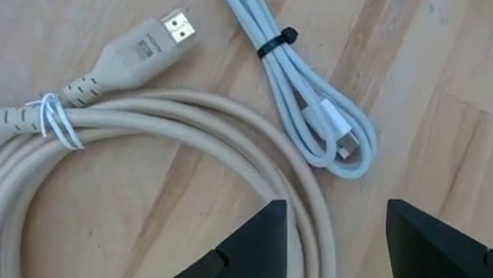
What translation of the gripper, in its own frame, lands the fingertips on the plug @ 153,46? 0.067 meters left, 0.040 meters up and 0.060 meters forward
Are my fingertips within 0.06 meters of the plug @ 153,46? No
